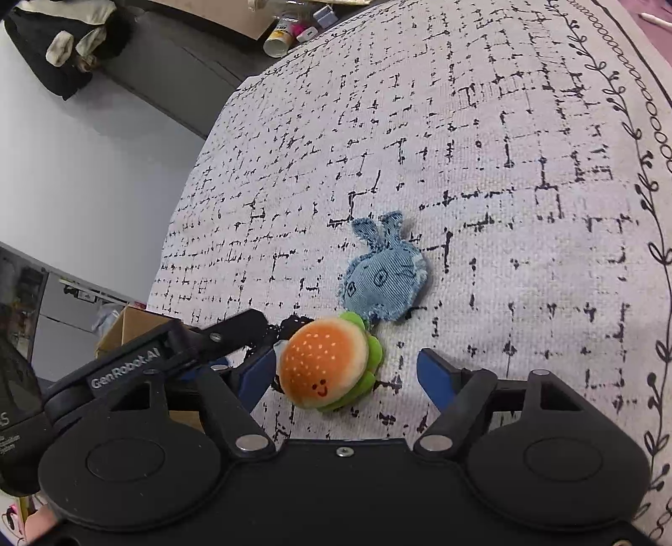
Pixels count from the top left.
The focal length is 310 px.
Can you tell how far point (515, 225) is from the camera in cm? Leave out the unit.
Answer:
14.4
Guess how far the pale blue denim rabbit-eared toy located at (384, 279) is from the lens. I need it in cm. Leave out the unit.
Answer:
16.9
Is point (287, 202) nearer the camera than point (216, 171), or is it the reverse?
Answer:
point (287, 202)
Work out which of point (580, 244) and point (124, 244) is closer to the camera.
Answer:
point (580, 244)
At what distance from the camera does point (320, 177) appear in cm? Leave out the unit.
Answer:
27.1
